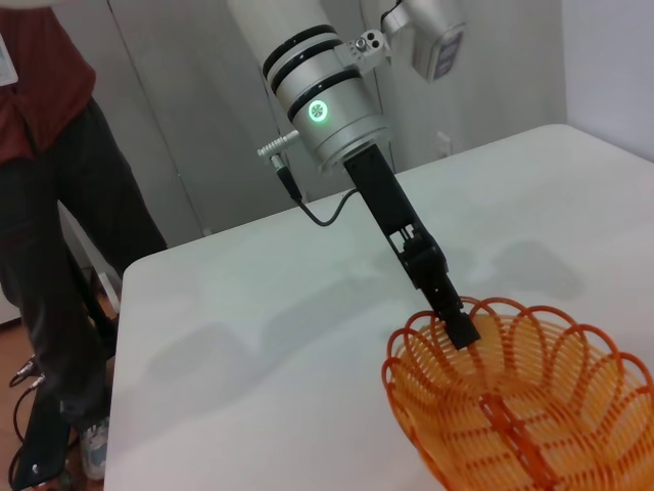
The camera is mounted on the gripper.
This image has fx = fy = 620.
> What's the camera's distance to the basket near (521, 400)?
I'd estimate 41 centimetres.
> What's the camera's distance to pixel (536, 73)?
I'd estimate 113 centimetres.
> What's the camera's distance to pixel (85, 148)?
I'd estimate 133 centimetres.
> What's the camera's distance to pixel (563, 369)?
I'd estimate 41 centimetres.
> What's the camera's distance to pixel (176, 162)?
I'd estimate 204 centimetres.
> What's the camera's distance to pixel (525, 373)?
I'd estimate 42 centimetres.
